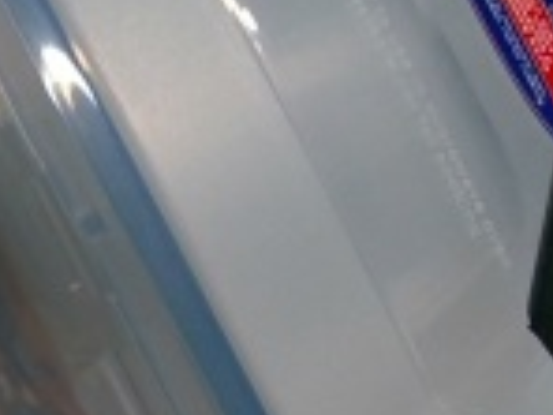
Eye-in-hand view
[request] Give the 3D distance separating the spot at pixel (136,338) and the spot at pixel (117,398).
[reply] about 1.0 cm
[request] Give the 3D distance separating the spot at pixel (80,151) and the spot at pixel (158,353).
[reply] about 2.1 cm
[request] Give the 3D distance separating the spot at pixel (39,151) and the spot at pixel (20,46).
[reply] about 1.0 cm
